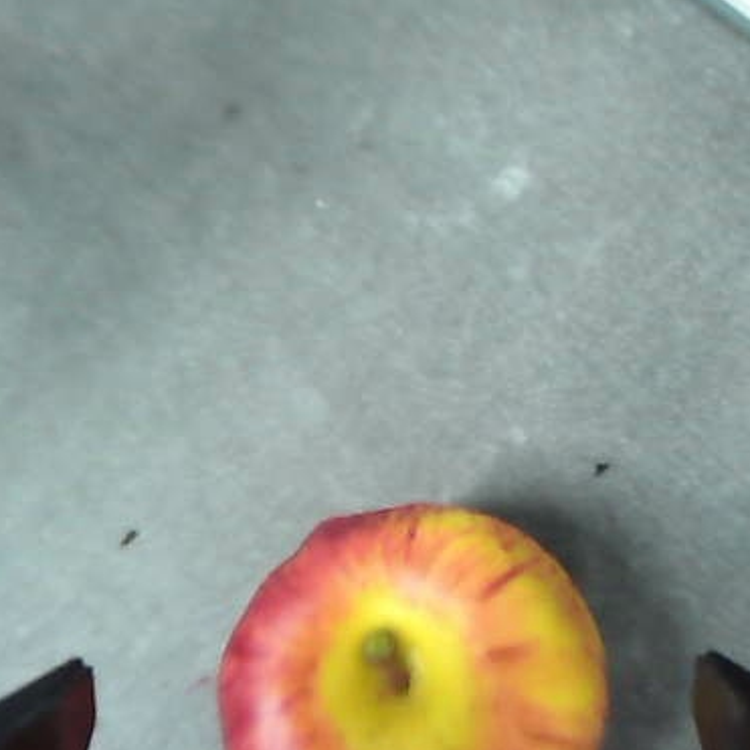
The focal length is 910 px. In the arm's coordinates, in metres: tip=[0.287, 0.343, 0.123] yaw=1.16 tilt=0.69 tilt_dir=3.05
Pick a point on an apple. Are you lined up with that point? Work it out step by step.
Apple: pixel (415, 692)
Going straight down, the gripper lands at: (444, 692)
Gap right in the picture: about -0.005 m
Gap up in the picture: about 0.000 m
Picture right, in the arm's axes = (cos(yaw), sin(yaw)) = (cos(1.16), sin(1.16)) = (0.399, 0.917)
Picture up, in the arm's axes = (-sin(yaw), cos(yaw)) = (-0.917, 0.399)
Move = gap right * picture right + gap up * picture up = -0.005 * (0.399, 0.917) + 0.000 * (-0.917, 0.399) = (-0.002, -0.005) m
Target = tip + move = (0.287, 0.343) + (-0.002, -0.005) = (0.285, 0.338) m
Distance to move = sqrt((-0.002)^2 + (-0.005)^2) = 0.005 m
Lined up (within 0.02 m)? 0.005 < 0.02, so yes
